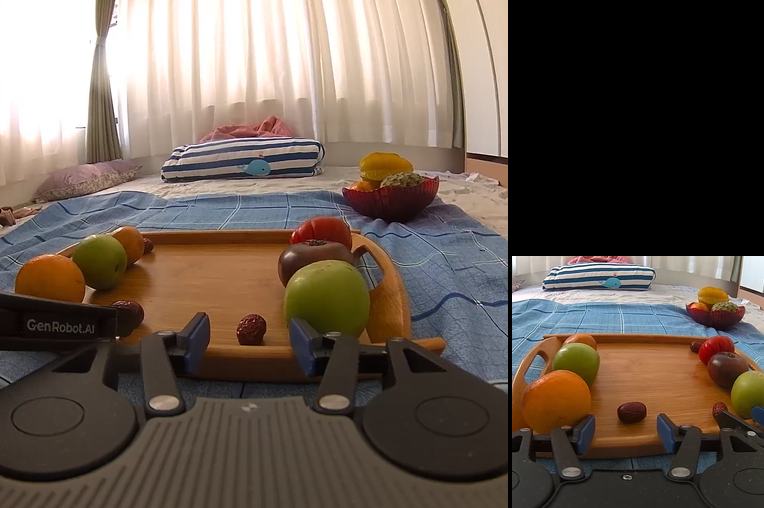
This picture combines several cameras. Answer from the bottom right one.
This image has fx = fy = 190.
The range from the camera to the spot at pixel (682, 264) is 56.2 in.
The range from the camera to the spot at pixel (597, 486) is 2.2 in.
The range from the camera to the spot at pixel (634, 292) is 37.4 in.
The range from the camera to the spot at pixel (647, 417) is 8.1 in.
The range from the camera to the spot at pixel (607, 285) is 39.2 in.
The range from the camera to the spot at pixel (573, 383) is 5.6 in.
